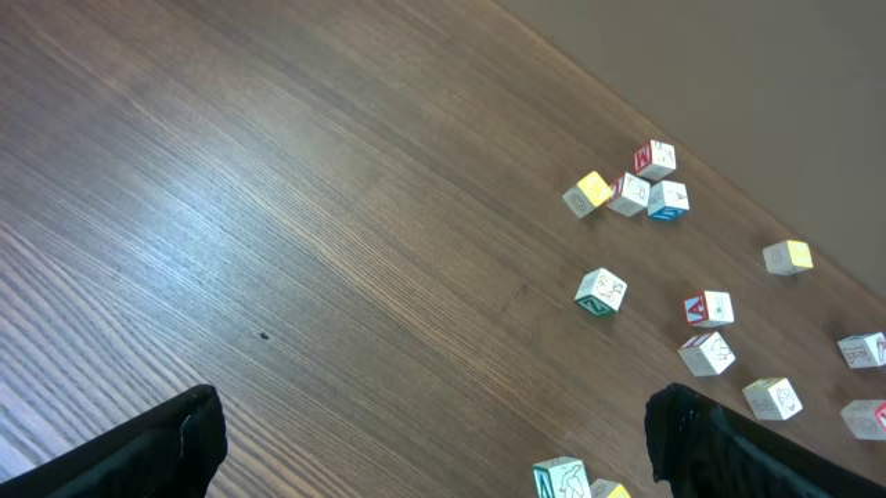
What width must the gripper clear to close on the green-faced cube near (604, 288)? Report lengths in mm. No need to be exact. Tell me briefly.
Around 39 mm, I'd say.
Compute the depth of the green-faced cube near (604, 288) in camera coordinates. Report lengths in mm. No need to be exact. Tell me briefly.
405 mm.
